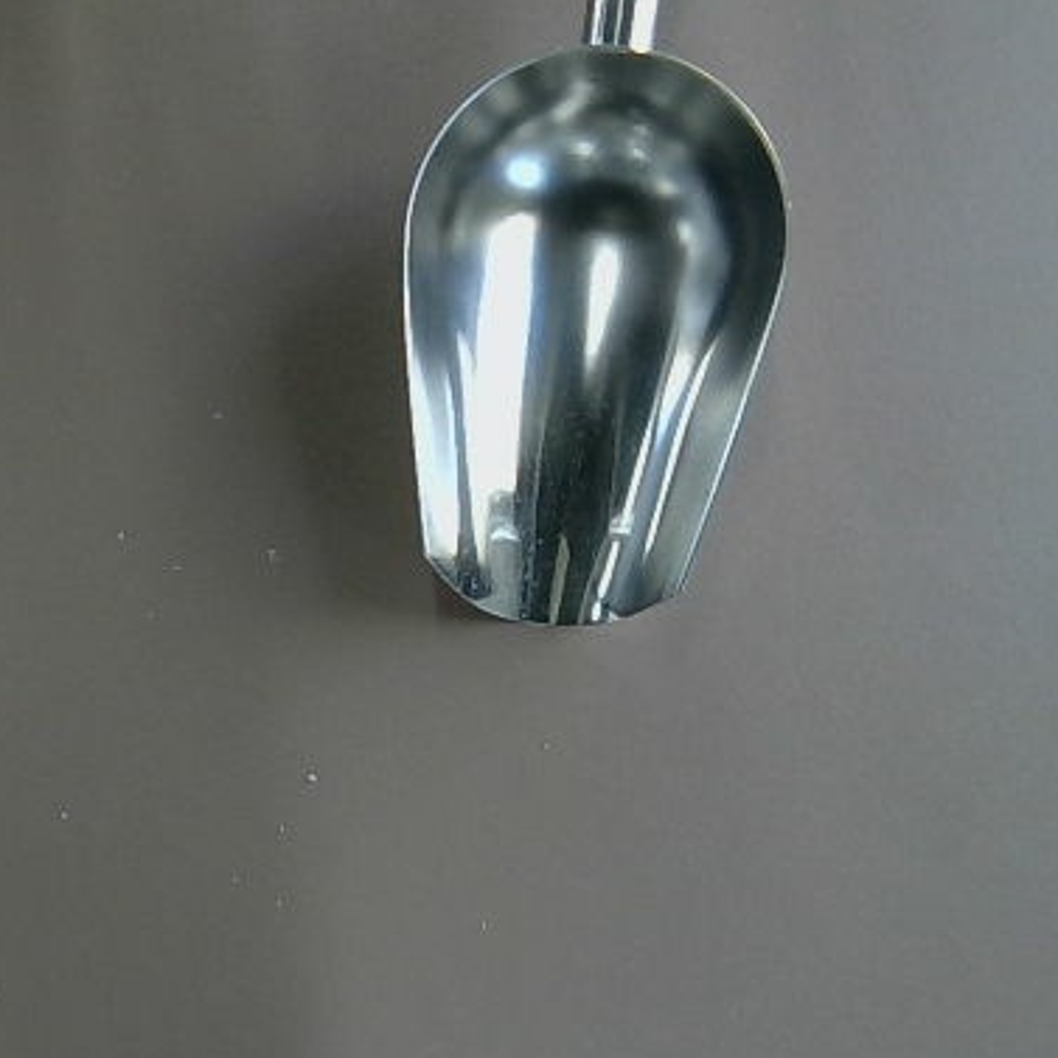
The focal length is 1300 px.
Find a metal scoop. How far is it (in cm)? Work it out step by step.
Position in the image: (596, 223)
Opposite edges: (408, 251), (784, 251)
Apparent size = 784 − 408 = 376 px
Real size ≈ 9.4 cm
Distance = focal length × real size / apparent size = 1300 × 9.4 / 376 = 32.5 cm
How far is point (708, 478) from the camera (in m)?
0.33
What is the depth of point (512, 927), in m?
0.35
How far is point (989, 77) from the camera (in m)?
0.36
